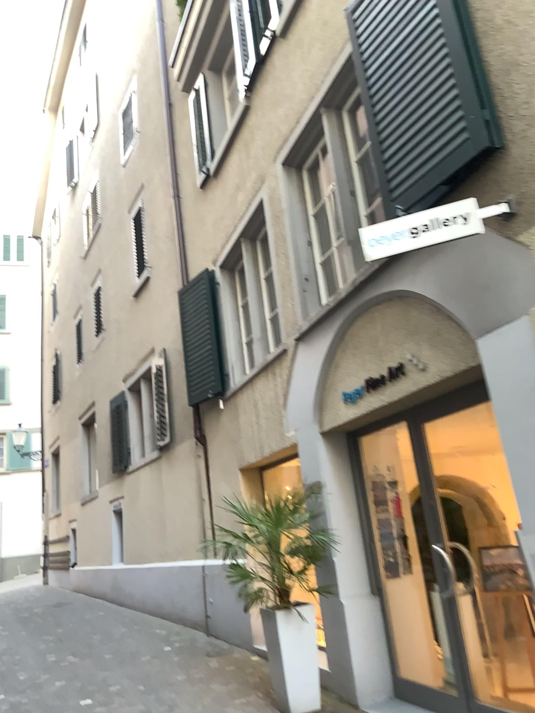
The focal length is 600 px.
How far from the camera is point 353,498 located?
15.2 ft

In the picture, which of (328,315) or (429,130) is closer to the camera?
(429,130)

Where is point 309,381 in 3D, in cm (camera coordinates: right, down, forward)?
(33, 22, 483)

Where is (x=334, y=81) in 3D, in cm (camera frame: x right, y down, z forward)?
(53, -219, 477)

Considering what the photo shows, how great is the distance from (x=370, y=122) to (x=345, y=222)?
1172mm

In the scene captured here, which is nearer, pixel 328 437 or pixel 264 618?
pixel 264 618

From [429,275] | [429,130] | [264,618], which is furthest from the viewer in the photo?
[264,618]

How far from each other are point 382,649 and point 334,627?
0.42m

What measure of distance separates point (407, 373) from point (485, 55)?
1.79 metres

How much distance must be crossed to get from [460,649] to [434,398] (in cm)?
153

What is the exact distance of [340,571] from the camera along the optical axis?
14.6ft

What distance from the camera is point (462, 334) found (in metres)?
3.24

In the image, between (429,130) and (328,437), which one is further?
(328,437)

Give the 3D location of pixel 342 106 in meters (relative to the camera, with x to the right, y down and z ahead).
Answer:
(0.60, -2.00, 4.80)

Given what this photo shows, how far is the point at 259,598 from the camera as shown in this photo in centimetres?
442

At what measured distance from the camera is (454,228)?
2.85m

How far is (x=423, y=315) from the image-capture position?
3.56 meters

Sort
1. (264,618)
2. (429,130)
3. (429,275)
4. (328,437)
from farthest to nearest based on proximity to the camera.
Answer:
(328,437), (264,618), (429,275), (429,130)

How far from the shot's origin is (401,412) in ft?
13.0

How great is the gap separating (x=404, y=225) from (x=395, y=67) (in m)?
1.13

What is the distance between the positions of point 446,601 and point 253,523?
1.44m

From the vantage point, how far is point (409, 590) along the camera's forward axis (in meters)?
4.63

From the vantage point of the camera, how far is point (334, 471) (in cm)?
466
